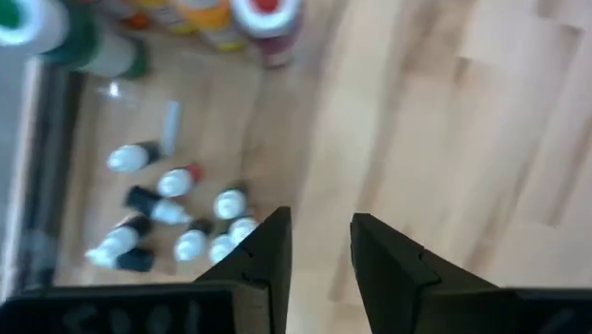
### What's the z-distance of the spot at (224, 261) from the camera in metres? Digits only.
0.067

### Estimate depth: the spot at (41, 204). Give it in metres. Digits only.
0.234

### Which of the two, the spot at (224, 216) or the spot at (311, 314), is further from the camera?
spot at (311, 314)

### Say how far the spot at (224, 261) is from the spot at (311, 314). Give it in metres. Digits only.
0.231

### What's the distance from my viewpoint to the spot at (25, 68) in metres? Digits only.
0.226

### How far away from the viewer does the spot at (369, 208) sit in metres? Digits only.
0.254

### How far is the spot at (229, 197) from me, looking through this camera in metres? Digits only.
0.213

